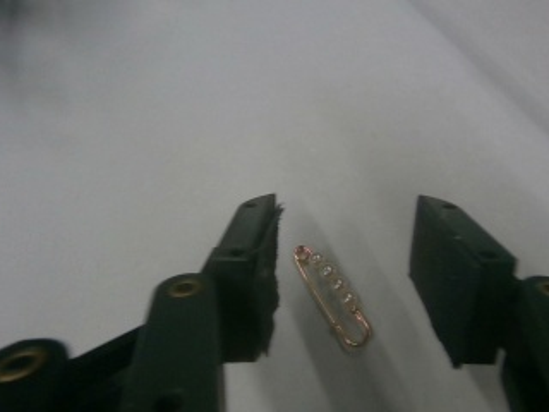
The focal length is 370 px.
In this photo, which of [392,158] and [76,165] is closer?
[392,158]

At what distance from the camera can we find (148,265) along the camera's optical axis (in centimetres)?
14.0

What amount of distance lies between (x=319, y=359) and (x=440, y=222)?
0.061 meters

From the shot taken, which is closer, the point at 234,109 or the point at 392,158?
the point at 392,158

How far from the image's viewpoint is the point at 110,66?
194 millimetres

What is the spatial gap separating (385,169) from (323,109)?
4.0cm

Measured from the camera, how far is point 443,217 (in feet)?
0.266

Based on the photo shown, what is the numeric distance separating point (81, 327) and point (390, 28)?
18.4 cm

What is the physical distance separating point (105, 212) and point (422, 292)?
123 mm

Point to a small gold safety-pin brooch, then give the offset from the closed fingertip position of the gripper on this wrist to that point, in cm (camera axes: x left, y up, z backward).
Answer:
(331,297), offset (0.0, -2.4, -1.2)

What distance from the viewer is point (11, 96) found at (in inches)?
7.61

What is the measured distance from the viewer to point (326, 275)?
0.417 ft

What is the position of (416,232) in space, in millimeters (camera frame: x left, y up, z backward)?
(-36, -7, -93)

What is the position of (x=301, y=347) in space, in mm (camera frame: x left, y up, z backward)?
(-9, -45, -118)

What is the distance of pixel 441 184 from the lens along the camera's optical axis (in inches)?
5.35

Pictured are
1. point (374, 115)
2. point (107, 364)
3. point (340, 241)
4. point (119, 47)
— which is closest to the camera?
point (107, 364)

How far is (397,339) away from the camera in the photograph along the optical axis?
11.4 centimetres

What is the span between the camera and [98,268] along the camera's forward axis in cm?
14.2
